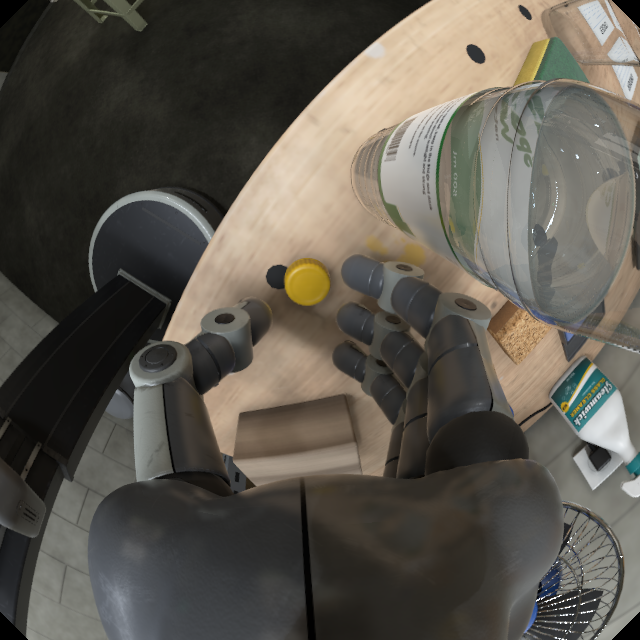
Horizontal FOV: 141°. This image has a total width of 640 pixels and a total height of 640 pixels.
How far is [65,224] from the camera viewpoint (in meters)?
0.80

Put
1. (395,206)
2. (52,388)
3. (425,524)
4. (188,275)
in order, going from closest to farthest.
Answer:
(425,524) → (395,206) → (52,388) → (188,275)

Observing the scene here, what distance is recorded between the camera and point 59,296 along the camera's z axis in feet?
3.18

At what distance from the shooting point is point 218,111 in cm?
71.4

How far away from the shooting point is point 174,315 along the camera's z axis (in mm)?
186

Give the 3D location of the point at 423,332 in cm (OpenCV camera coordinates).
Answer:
(4.3, 0.5, 10.2)

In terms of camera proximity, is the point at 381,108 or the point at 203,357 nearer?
the point at 203,357

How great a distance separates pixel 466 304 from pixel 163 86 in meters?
1.26

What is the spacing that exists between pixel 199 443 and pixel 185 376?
0.111ft

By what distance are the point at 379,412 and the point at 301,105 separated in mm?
1031

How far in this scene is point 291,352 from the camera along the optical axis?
0.701ft

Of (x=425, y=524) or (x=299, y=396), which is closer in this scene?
(x=425, y=524)

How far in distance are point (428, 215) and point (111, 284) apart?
939mm

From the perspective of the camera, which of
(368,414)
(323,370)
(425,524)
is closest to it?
(425,524)

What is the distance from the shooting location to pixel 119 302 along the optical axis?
2.116 feet

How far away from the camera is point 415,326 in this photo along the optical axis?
0.350 ft

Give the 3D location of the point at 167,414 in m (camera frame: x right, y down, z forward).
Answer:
(-0.049, 0.030, 0.070)

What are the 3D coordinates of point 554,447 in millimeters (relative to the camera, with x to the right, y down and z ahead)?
(455, 247, 316)

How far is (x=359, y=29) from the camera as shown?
0.56m

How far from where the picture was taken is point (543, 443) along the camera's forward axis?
13.42 inches

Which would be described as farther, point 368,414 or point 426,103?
point 368,414

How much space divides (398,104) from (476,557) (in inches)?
7.95

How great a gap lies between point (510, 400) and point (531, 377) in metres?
0.05
